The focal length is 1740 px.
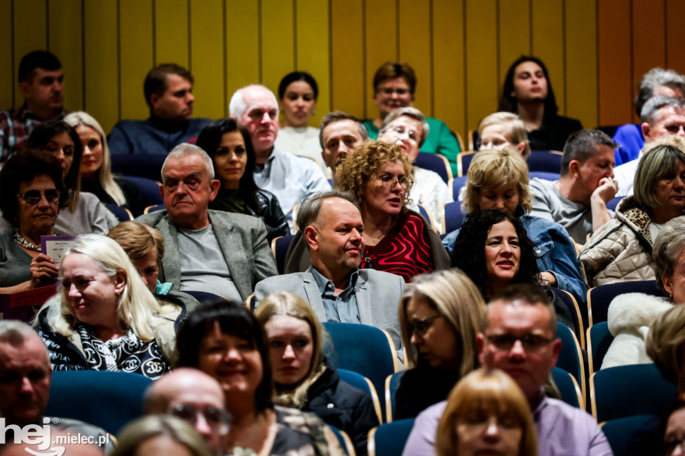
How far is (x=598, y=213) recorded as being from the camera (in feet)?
23.8

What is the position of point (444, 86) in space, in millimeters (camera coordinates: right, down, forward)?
(645, -895, 10985)

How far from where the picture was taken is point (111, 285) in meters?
4.76

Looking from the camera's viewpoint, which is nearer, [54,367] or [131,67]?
[54,367]

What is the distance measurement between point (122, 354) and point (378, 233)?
6.35 feet

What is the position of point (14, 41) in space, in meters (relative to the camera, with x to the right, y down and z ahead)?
(-1.93, -1.09, 10.20)

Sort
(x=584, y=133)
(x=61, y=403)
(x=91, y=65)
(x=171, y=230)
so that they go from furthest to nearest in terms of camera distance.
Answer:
(x=91, y=65)
(x=584, y=133)
(x=171, y=230)
(x=61, y=403)

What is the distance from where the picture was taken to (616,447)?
148 inches

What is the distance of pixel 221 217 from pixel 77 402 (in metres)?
2.64

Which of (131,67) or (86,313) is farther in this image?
(131,67)

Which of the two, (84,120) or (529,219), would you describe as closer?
(529,219)

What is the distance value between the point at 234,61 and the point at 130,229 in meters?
5.29

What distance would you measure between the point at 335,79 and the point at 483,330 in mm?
7108

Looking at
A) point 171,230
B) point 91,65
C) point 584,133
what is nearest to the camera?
point 171,230

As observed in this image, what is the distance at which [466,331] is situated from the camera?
13.5 ft

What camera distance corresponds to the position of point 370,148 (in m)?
6.61

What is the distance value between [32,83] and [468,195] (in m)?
3.55

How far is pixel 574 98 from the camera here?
36.3ft

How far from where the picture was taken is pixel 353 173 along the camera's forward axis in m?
6.53

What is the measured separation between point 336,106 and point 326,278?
17.3 feet

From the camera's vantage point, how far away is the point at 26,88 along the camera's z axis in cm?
930

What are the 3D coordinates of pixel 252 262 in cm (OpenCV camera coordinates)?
(-34, 13, 652)

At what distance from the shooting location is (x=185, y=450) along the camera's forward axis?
2672 mm
